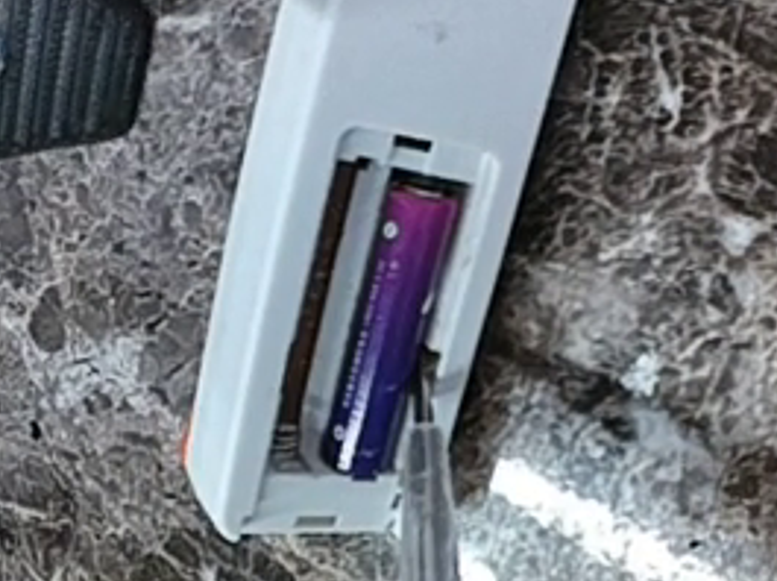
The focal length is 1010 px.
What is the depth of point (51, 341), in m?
0.229
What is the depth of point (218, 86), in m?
0.182
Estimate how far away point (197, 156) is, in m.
0.188
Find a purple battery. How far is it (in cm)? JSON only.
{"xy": [420, 221], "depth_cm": 13.3}
